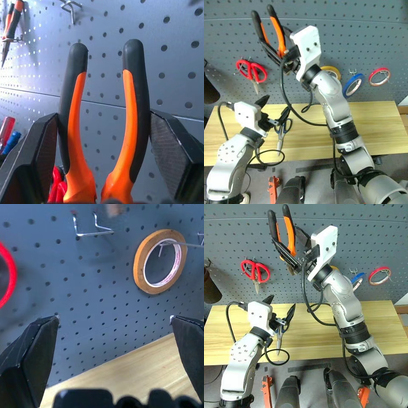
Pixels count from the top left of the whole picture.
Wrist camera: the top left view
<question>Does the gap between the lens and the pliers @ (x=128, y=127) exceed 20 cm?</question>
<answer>no</answer>
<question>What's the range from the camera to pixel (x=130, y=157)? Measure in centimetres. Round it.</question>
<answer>9 cm</answer>
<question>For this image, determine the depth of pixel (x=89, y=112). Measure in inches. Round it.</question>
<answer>9 in</answer>
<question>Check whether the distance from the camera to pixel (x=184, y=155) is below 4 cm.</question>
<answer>no</answer>
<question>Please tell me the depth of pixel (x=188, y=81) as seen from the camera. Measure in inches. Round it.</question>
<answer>6 in</answer>
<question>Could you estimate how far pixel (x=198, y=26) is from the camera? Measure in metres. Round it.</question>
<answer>0.14 m</answer>
